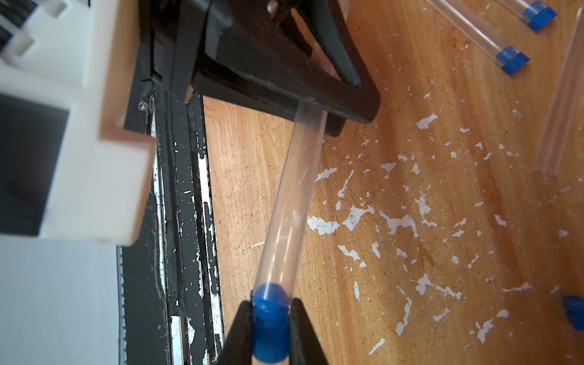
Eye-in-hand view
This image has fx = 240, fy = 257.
Prompt: What's the camera depth reading for point (538, 65), in centimeters? Roughly is fine.
Response: 24 cm.

Prompt: What's the depth of point (244, 260) in this frame, in centimeters? Roughly is fine.
Response: 26 cm.

Prompt: does point (308, 329) sit closer to the lens than point (558, 200) does
Response: Yes.

Prompt: Depth of point (313, 293) from the viewer, in centimeters? Roughly is fine.
Response: 24 cm.

Prompt: Report the depth value at point (535, 305). [centimeters] Roughly is fine.
Response: 22 cm.

